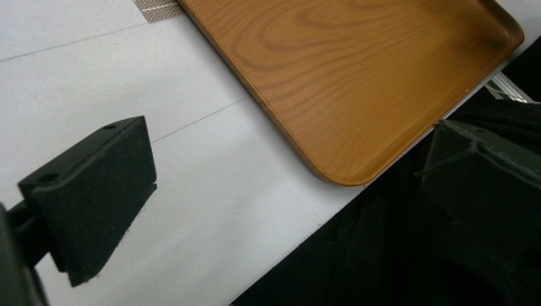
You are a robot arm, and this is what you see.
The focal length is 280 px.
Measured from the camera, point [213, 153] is 7.3 inches away.
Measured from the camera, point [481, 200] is 2.7 inches away.
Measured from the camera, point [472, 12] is 13.9 inches away.
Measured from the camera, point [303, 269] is 8.6 inches away.
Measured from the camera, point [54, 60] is 7.1 inches away.
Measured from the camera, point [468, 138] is 2.9 inches away.
